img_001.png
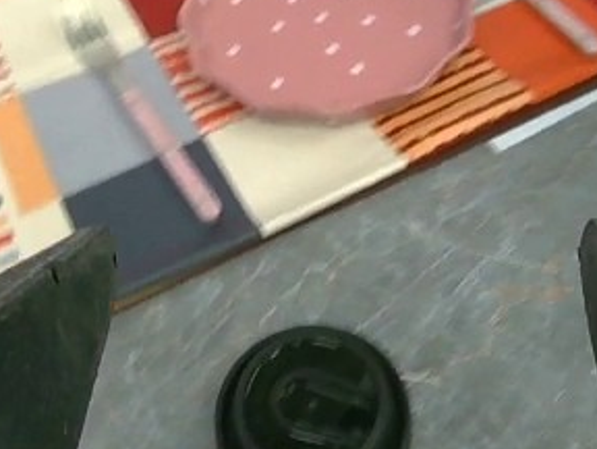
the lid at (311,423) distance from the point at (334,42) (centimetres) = 26.0
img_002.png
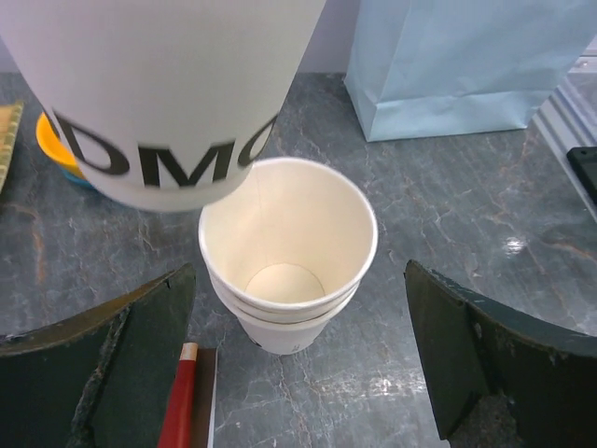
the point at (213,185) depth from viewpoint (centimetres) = 10.9
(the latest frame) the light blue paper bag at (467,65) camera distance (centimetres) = 35.4
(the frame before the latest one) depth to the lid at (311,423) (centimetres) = 37.2
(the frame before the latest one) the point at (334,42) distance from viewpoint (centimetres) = 52.8
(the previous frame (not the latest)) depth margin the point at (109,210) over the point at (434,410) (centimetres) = 8.6
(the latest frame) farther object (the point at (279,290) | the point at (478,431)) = point at (279,290)
